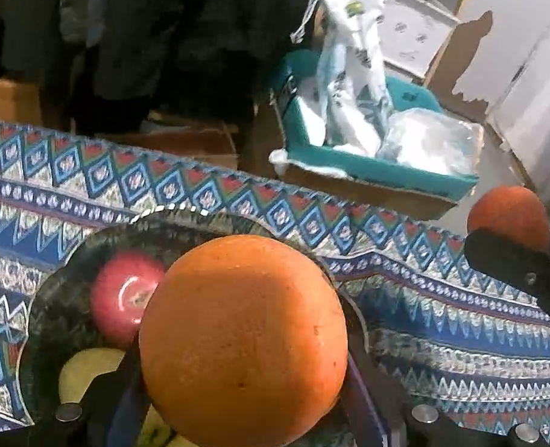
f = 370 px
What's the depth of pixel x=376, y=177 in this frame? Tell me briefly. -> 0.55 metres.
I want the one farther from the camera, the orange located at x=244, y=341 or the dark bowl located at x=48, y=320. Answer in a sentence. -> The dark bowl, it's more distant.
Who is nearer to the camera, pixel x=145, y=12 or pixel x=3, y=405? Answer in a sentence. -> That would be pixel x=3, y=405.
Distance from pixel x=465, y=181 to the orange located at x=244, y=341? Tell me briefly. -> About 0.62 metres.
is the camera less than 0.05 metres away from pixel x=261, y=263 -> No.
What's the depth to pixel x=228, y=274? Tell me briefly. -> 0.09 metres or so.
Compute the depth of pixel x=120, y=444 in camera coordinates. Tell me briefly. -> 0.07 metres from the camera.
